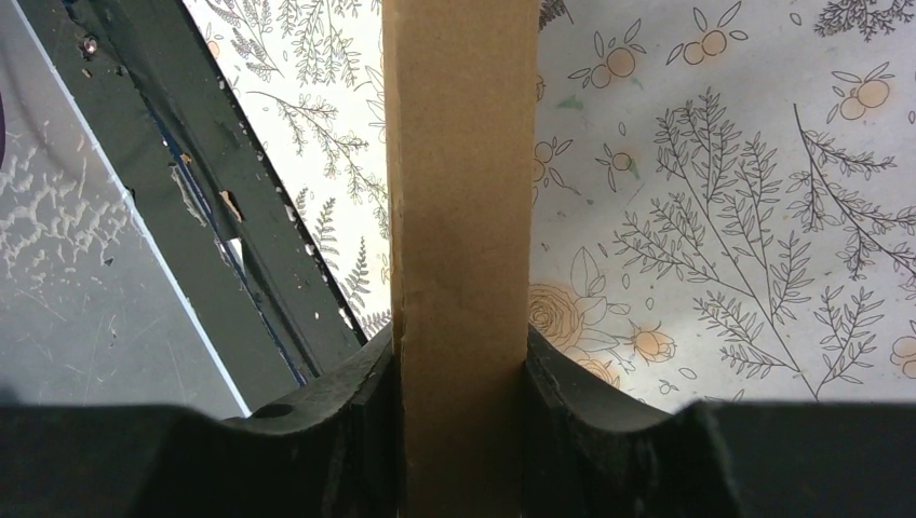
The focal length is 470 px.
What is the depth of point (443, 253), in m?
0.094
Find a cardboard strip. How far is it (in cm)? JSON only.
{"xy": [459, 42], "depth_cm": 8.6}
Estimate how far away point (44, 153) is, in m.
0.353
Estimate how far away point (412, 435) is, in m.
0.102
